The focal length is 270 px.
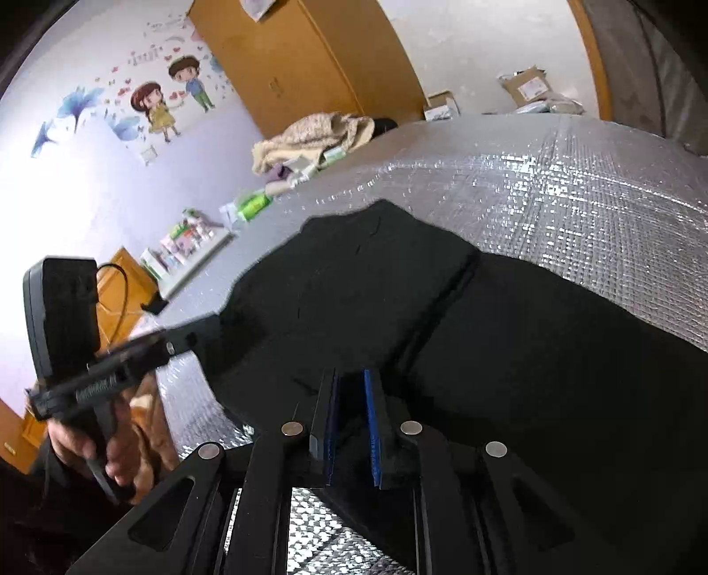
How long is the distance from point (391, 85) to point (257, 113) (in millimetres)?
805

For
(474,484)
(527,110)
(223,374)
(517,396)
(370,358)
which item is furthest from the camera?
(527,110)

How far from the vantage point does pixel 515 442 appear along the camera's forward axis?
3.54 inches

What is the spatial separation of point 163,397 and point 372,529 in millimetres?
279

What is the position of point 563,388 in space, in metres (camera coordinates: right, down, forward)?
(0.097, 0.039, 0.093)

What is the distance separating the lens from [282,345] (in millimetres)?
167

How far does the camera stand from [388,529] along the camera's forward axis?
0.278 ft

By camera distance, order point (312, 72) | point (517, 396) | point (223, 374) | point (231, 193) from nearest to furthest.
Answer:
point (517, 396), point (223, 374), point (312, 72), point (231, 193)

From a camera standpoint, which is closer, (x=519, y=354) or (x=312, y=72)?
(x=519, y=354)

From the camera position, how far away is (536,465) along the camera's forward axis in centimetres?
7.9

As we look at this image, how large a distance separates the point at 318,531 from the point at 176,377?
0.243 m

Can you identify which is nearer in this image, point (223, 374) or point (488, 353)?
point (488, 353)

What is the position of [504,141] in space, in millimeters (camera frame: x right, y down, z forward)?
(219, -232, 295)

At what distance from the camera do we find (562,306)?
0.115m

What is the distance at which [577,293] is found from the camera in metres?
0.115

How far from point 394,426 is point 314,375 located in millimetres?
72

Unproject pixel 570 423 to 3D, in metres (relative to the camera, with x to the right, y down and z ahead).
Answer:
(0.096, 0.053, 0.082)

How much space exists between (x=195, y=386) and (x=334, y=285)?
0.179 metres

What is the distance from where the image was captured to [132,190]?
3.283 ft

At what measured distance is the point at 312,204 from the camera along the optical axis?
1.354 feet

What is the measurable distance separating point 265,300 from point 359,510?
164mm

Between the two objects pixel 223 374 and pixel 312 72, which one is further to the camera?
pixel 312 72

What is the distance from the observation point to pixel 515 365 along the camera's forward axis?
111mm
